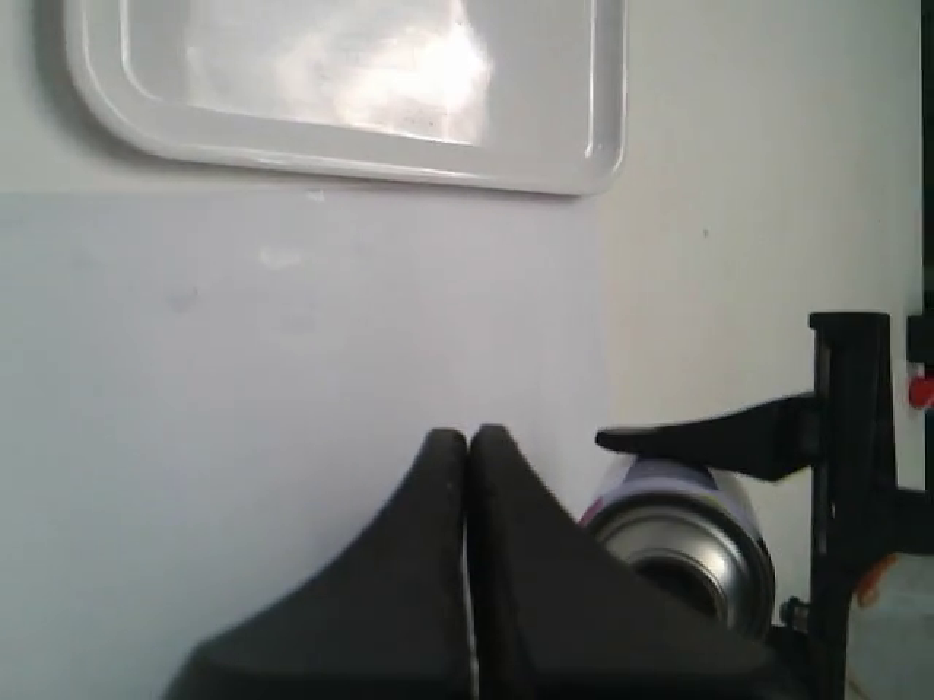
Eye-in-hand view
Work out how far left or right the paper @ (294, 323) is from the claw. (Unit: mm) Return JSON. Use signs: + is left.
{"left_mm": 68}
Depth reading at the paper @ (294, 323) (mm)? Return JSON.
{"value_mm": 280}
